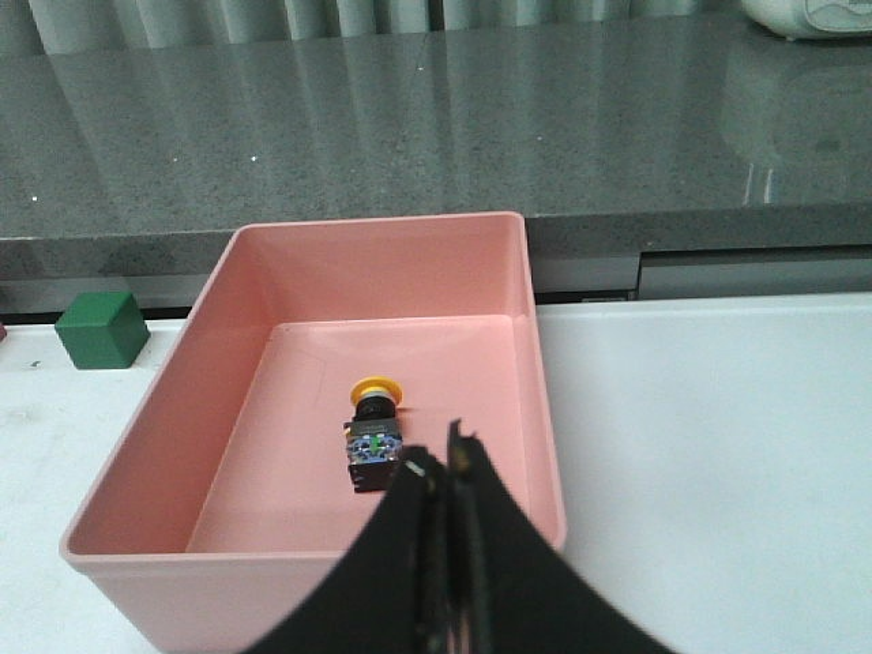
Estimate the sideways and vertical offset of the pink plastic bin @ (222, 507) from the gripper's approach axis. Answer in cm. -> left: 14, down: 21
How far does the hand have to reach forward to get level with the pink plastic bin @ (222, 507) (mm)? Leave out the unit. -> 275
